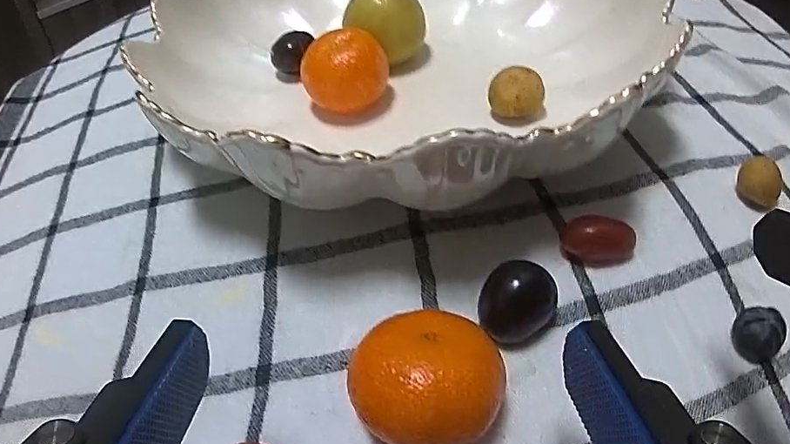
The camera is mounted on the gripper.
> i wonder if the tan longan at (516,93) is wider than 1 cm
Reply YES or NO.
YES
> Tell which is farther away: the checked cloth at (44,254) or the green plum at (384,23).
the green plum
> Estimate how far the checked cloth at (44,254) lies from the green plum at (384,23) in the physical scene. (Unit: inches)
~8.4 in
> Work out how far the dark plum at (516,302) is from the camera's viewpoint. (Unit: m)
~0.167 m
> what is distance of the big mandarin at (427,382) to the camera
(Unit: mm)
~134 mm
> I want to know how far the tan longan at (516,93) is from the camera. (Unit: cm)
~24.2 cm
